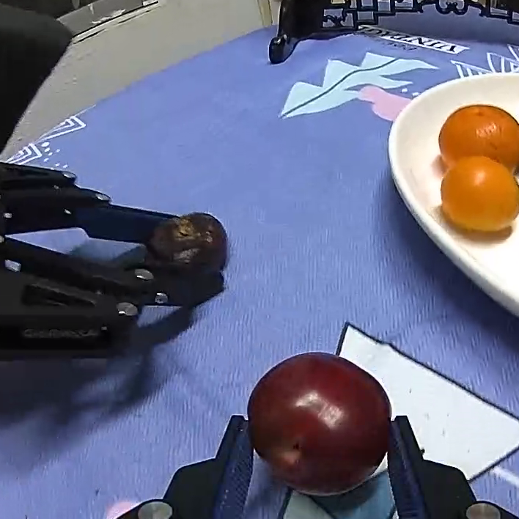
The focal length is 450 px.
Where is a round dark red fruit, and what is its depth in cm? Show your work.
Location: (319, 402)
Endpoints: (313, 494), (323, 352)
Apparent span = √((323 - 313)² + (494 - 352)²) = 142 px
Physical span ≈ 3.9 cm
Depth = focal length · physical span / apparent span = 450 · 3.9 / 142 = 12.4 cm
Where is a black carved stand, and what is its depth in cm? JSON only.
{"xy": [443, 6], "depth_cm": 40.8}
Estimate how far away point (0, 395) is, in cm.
18.2
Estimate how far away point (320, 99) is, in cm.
34.2
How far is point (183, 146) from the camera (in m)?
0.317
